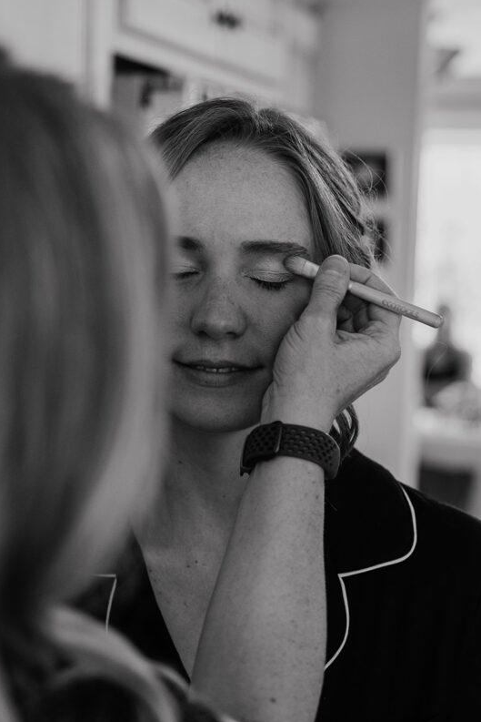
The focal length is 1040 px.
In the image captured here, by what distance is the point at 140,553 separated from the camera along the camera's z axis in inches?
43.6

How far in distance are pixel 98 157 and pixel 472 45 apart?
5.41 metres

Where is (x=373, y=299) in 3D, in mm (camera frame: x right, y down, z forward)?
(132, -61, 1037)

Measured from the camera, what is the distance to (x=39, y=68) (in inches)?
23.4

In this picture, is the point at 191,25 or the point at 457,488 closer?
the point at 191,25

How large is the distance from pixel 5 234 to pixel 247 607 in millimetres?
370

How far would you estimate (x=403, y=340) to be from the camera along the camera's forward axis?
4171 millimetres

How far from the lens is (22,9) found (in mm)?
1816

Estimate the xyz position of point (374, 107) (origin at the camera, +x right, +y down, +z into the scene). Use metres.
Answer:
(0.56, -1.06, 4.37)

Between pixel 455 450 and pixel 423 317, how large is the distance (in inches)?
145

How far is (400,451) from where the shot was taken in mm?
4272

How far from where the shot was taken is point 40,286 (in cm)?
52

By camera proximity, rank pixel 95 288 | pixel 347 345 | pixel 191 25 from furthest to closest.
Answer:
pixel 191 25 → pixel 347 345 → pixel 95 288

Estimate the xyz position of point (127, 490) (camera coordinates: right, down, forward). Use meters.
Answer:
(-0.06, 0.07, 0.56)

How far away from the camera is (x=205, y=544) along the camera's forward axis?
1.13m

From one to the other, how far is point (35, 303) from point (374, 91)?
4069 millimetres

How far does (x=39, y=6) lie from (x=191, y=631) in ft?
4.12

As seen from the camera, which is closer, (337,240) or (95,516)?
(95,516)

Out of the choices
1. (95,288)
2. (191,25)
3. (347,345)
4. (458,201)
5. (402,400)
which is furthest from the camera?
(458,201)

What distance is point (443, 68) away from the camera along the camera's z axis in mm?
5874

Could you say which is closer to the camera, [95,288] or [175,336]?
[95,288]

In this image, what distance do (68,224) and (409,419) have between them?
391cm

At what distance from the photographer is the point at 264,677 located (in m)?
0.74
